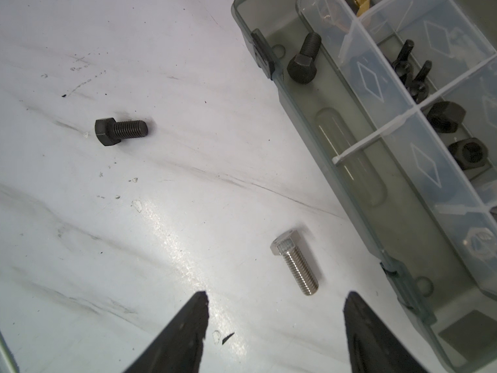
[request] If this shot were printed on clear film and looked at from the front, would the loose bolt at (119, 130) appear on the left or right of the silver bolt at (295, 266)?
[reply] Left
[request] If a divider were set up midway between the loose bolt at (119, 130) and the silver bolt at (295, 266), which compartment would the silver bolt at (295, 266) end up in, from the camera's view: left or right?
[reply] Right
